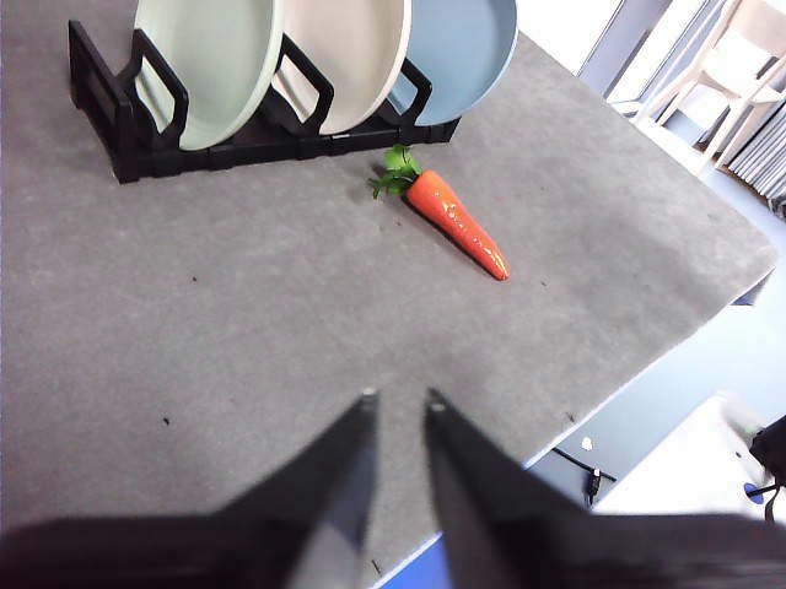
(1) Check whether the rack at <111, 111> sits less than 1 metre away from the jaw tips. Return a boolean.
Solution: True
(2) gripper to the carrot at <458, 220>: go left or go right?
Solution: Right
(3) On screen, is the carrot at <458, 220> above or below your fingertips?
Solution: Above
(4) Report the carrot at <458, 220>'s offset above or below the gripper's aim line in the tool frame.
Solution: Down: 5.3 centimetres
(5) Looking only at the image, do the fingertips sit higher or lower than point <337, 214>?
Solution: Lower
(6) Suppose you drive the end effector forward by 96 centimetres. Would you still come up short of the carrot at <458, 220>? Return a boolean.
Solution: False
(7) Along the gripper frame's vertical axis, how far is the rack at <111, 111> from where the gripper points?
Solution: Up: 5.3 centimetres
